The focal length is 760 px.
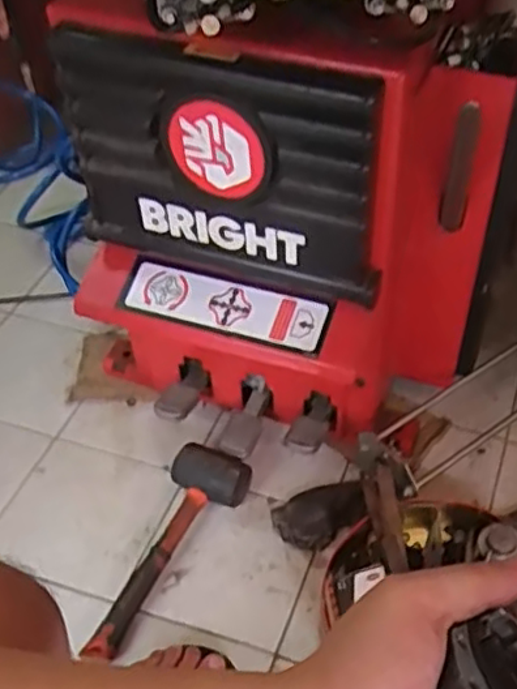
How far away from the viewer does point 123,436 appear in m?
1.06

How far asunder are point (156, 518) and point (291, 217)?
1.392ft

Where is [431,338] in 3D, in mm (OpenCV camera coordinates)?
(226, -7, 976)

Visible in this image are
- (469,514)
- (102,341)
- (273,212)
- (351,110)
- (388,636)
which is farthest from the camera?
(102,341)

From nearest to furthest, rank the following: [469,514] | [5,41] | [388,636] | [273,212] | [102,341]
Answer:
[388,636] < [273,212] < [469,514] < [102,341] < [5,41]

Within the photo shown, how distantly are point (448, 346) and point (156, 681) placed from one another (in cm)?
79.5

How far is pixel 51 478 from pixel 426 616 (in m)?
0.85

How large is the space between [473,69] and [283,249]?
263mm

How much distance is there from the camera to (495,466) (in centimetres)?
100.4

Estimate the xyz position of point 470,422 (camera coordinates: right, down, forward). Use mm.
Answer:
(302, 110, 1049)

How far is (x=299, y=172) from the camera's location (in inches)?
29.63

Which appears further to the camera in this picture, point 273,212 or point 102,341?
point 102,341

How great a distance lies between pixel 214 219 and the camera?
0.83 m

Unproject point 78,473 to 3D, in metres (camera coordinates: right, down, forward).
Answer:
(-0.237, 0.173, 1.018)

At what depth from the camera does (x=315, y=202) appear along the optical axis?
76.8 centimetres

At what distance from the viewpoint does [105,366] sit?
1129 millimetres

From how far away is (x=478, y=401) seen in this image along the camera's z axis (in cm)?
107.6

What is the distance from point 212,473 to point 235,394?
0.472ft

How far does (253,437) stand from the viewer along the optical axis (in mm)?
1006

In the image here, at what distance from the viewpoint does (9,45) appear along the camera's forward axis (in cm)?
131.4

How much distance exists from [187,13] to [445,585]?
1.759 feet

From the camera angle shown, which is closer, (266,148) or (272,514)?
(266,148)

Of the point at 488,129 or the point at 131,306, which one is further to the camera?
the point at 131,306
